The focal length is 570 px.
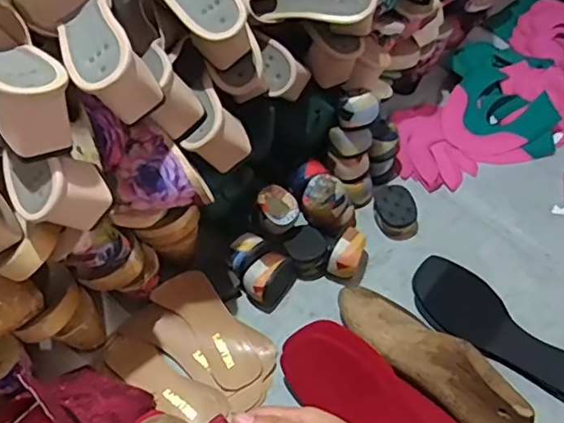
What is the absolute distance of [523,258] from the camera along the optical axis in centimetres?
70.9

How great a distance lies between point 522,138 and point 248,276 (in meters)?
0.46

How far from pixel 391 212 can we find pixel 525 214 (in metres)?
0.19

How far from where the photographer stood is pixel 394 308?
2.139 ft

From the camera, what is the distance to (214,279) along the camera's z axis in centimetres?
72.0

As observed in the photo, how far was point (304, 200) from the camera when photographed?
2.354 ft

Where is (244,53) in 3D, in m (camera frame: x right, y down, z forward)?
(-0.039, -0.162, 0.607)

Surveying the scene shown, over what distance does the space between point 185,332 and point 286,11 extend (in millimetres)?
381

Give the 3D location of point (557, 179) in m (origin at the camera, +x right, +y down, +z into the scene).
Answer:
(0.388, -0.043, 0.806)

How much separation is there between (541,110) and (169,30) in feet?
1.81

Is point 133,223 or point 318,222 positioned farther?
point 318,222

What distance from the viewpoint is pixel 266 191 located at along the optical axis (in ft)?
2.31

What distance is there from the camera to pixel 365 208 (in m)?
0.78

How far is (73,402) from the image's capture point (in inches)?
21.54

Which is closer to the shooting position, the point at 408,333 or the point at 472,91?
the point at 408,333

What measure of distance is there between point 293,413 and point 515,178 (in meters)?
0.57

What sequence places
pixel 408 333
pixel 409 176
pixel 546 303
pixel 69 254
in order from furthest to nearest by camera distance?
pixel 409 176
pixel 546 303
pixel 408 333
pixel 69 254

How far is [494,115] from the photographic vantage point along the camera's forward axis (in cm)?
85.7

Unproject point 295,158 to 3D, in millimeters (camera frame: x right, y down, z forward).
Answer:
(19, -68, 757)

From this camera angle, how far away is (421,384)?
0.58 metres

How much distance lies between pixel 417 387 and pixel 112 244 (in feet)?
1.14

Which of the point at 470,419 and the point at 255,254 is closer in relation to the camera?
the point at 470,419

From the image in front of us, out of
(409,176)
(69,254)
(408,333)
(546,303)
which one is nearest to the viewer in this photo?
(69,254)
